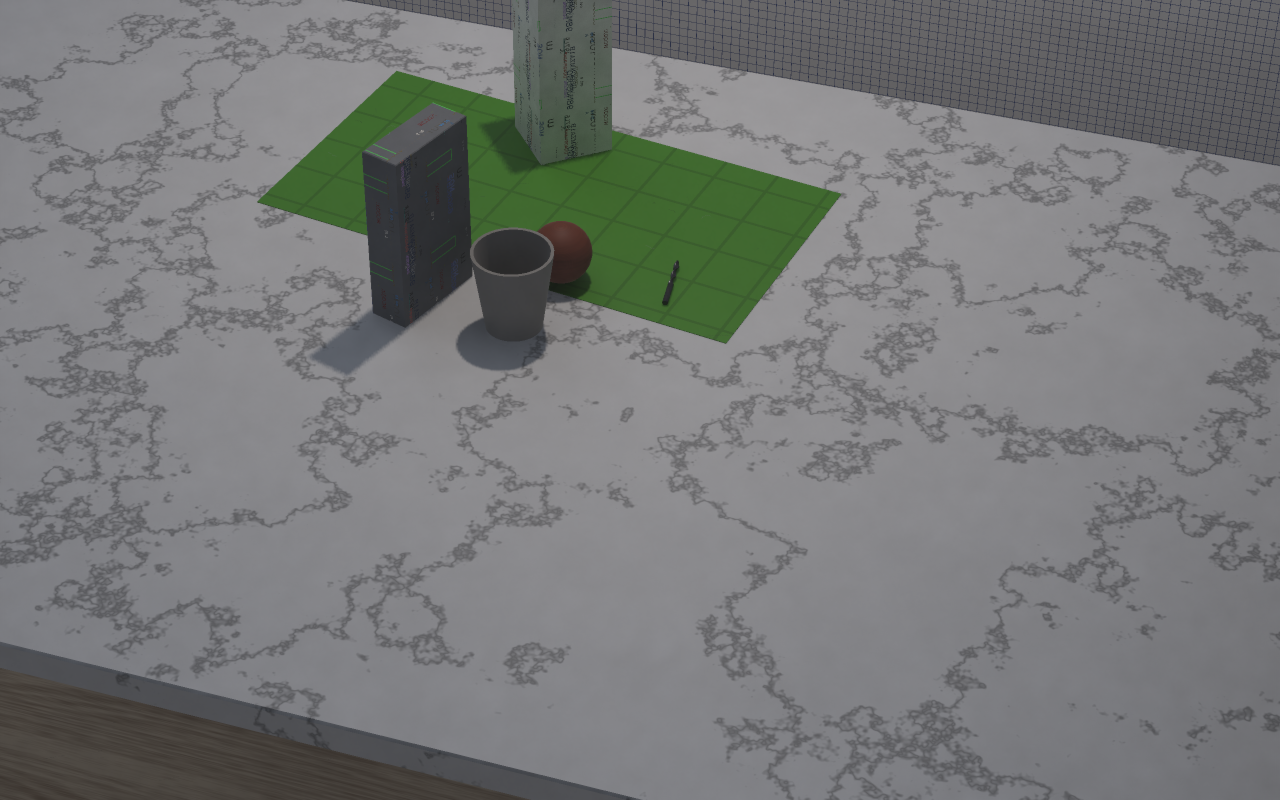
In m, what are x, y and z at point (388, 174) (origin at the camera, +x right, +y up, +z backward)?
(-0.215, 0.193, -2.328)

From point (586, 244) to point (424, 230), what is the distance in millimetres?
154

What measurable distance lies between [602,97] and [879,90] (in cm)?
44.8

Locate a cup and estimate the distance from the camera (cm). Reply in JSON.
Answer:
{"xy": [512, 281], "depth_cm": 235.7}

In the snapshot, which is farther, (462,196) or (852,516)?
(462,196)

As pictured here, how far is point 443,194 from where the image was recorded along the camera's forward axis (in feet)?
7.86

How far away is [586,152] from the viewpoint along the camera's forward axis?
103.91 inches

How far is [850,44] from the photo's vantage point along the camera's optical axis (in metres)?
2.92

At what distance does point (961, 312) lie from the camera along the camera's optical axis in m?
2.45

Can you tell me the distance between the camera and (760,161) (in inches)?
103.82

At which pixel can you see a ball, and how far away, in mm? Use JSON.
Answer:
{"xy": [568, 250], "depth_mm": 2440}

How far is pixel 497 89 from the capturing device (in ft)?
8.97

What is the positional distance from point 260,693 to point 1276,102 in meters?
1.30

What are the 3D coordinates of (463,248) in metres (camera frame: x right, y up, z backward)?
(-0.159, 0.136, -2.456)

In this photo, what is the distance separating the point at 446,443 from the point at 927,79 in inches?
33.96

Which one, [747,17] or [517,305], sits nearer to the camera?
[517,305]

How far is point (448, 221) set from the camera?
241.8 centimetres

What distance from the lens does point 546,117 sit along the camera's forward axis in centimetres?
259.6

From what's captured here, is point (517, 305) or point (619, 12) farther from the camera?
point (619, 12)
